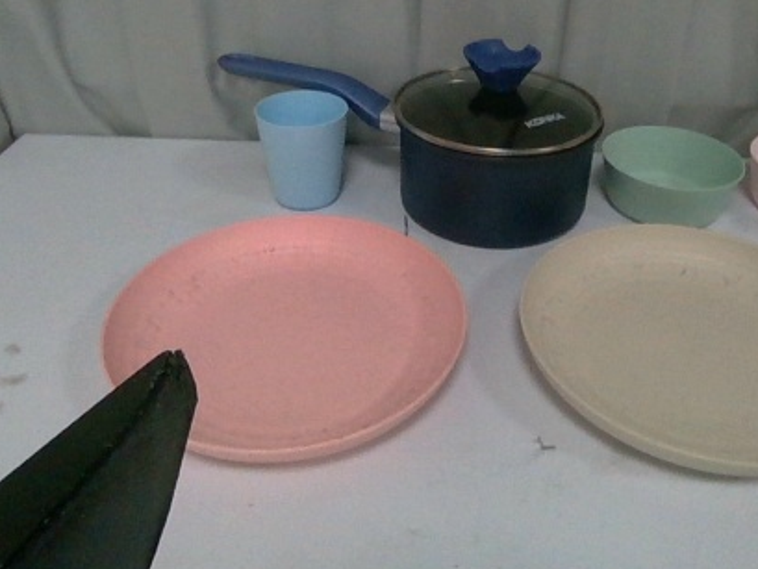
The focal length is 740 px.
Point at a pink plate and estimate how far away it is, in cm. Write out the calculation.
Position in the image: (284, 332)
Opposite edges: (102, 339), (466, 339)
Size in the image = 466 - 102 = 364 px
True size ≈ 21.9 cm
Distance = focal length * true size / size in the image = 740 * 21.9 / 364 = 44.5 cm
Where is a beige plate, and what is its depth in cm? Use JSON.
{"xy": [705, 340], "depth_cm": 48.4}
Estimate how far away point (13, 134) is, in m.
0.741
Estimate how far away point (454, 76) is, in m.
0.645
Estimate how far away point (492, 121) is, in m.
0.571
